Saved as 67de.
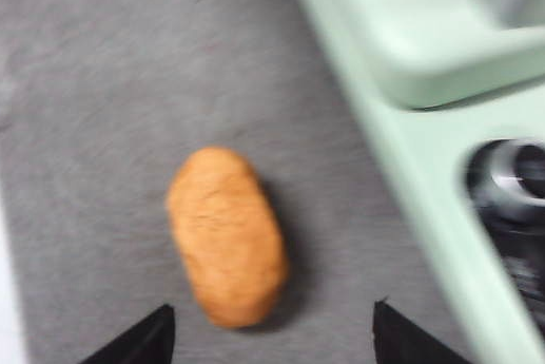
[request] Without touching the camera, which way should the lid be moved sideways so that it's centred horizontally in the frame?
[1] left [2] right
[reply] 1
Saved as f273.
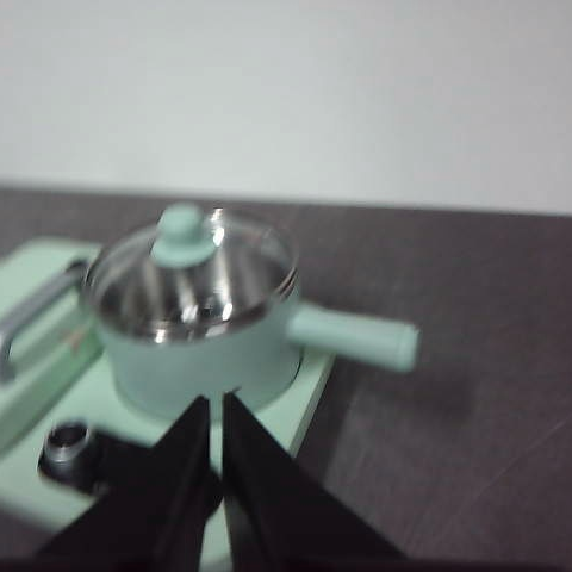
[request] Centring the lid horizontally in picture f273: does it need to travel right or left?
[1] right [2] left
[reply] 1
